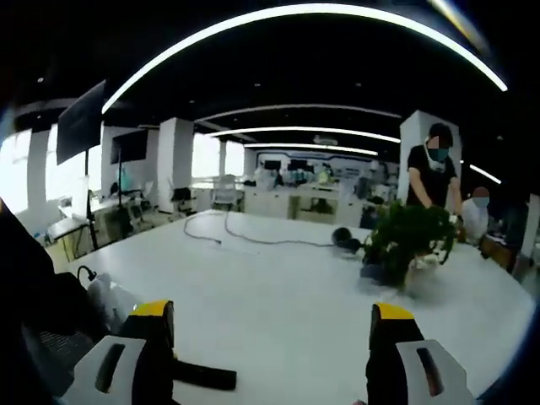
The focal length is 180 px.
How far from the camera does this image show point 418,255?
1.311 ft

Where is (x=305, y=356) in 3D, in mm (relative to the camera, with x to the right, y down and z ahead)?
(66, 260, 258)

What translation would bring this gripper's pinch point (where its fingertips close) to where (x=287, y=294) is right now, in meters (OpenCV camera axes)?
(0.034, 0.152, 0.326)

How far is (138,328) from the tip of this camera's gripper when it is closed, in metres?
0.10

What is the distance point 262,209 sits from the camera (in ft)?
9.74

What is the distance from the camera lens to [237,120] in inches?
163.32

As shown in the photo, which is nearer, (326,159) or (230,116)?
(230,116)

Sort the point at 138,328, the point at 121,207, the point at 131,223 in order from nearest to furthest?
the point at 138,328 → the point at 121,207 → the point at 131,223

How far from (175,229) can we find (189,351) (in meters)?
0.79

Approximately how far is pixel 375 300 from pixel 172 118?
15.007 ft

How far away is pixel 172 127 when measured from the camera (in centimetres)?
324.0

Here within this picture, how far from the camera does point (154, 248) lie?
2.148 feet

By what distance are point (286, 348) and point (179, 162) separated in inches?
167.48

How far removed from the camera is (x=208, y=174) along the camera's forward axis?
485.3 centimetres

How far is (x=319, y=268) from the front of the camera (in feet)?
1.95

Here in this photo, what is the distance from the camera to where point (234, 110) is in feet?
10.75

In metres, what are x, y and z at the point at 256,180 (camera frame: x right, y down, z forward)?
(-0.269, -0.697, 3.247)

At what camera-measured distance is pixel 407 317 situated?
0.07 m

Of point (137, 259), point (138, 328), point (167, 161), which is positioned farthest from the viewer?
point (167, 161)

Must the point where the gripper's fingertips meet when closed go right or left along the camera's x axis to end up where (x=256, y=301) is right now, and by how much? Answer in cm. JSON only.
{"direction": "left", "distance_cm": 4.6}

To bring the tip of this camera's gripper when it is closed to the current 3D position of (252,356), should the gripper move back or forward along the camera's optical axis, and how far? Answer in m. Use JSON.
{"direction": "forward", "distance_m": 0.130}

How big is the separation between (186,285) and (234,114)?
410.1 cm

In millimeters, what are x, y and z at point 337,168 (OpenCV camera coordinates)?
(1797, -1364, 4470)

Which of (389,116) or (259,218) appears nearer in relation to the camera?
(259,218)

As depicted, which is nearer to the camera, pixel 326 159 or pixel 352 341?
pixel 352 341

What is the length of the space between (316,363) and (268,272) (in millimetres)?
352

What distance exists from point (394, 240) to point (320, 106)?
3.32m
